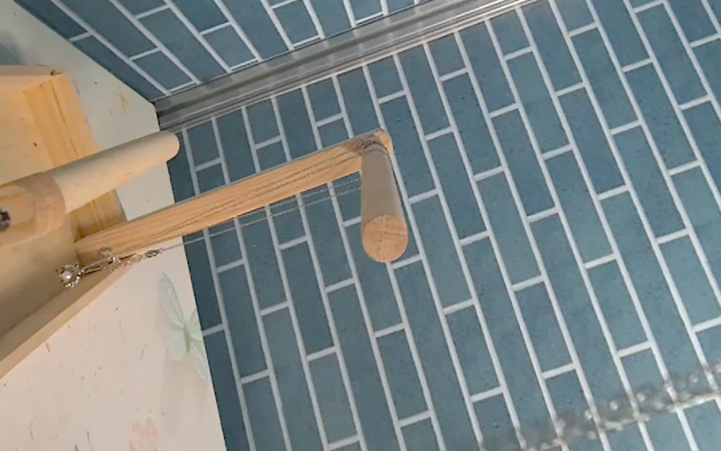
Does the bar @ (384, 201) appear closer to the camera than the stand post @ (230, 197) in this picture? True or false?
true

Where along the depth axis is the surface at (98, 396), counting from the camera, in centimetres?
44.5 centimetres

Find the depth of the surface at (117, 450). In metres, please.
0.450 metres

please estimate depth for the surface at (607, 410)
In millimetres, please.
625 millimetres

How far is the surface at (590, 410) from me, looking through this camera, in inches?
24.7 inches

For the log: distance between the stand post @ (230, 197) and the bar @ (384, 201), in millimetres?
187 millimetres

